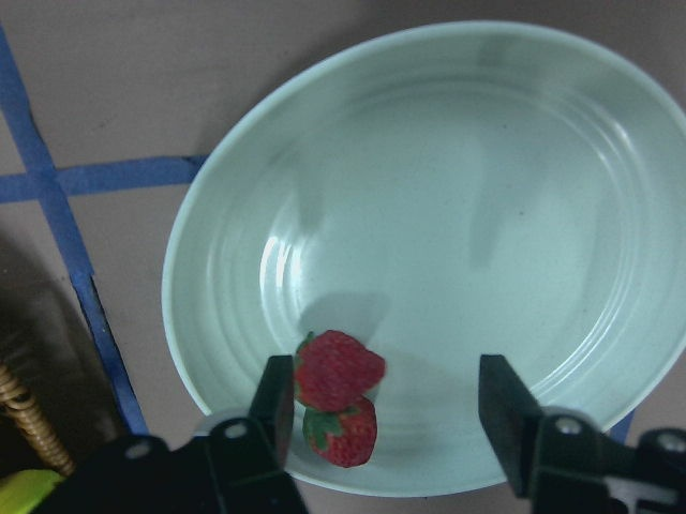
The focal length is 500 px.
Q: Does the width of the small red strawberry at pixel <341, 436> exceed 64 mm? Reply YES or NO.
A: NO.
